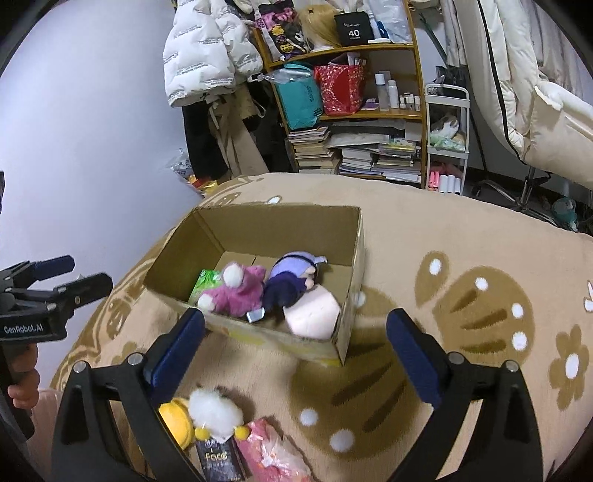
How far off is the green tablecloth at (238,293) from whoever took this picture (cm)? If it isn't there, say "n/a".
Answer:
n/a
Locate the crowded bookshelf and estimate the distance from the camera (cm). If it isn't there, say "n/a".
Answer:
(377,115), 83.1 cm
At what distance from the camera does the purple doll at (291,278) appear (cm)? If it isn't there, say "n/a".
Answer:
The depth is 23.5 cm.
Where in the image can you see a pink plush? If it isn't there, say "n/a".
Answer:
(237,291)
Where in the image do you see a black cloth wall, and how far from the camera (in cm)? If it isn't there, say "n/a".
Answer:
n/a
